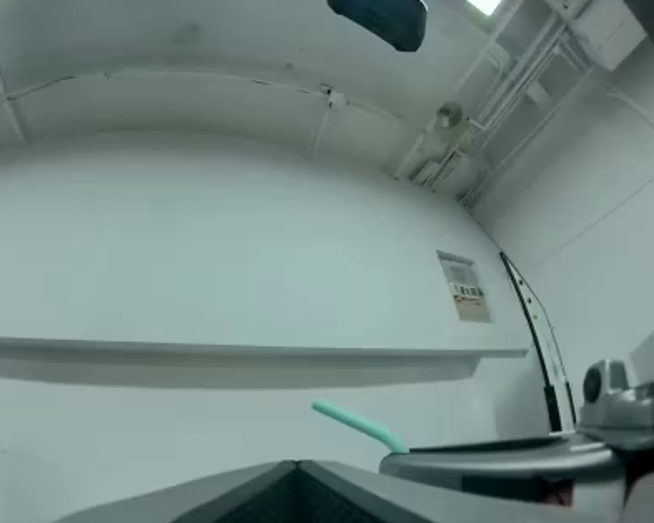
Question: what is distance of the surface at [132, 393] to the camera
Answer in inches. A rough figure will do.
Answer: 29 in

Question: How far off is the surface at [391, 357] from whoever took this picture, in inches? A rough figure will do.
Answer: 53 in

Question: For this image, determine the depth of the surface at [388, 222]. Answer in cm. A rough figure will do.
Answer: 179 cm

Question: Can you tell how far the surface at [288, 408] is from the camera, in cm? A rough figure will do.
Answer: 96 cm

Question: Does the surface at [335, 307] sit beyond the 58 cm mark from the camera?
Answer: Yes

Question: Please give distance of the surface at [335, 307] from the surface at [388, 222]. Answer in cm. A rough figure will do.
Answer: 86 cm

